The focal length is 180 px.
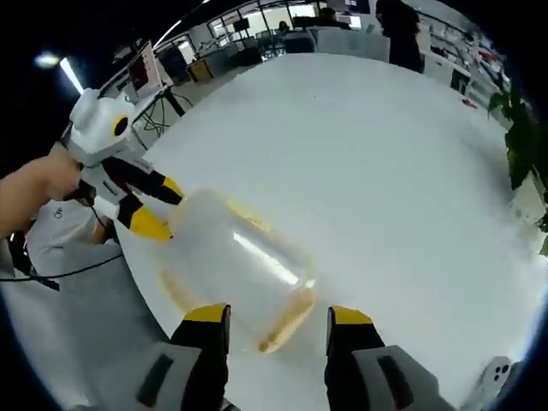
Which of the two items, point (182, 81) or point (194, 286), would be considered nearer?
point (194, 286)

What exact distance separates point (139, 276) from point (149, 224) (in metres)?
0.206

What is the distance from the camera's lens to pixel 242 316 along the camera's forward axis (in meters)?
0.194

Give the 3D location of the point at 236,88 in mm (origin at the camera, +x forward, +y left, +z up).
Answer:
(540, 144, 492)

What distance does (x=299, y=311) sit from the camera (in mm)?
181

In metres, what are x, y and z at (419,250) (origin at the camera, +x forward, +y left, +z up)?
(0.169, -0.179, -0.039)

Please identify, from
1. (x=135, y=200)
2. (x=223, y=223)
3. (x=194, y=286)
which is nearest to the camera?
(x=135, y=200)

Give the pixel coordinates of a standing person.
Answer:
(398,30)

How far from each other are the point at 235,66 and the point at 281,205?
532.0cm

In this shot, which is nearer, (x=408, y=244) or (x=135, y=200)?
(x=135, y=200)

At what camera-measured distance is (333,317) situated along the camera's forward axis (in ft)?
0.311

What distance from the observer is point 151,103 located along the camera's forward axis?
45.2 cm

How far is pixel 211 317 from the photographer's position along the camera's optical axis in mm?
82

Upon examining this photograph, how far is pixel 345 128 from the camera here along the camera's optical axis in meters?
0.294

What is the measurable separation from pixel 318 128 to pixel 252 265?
275 mm

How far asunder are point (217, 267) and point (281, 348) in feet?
0.440

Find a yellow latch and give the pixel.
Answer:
(287, 321)

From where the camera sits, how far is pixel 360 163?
0.248 metres

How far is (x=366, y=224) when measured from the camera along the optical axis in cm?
20.5

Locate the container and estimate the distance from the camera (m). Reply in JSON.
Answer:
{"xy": [235, 265], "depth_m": 0.226}
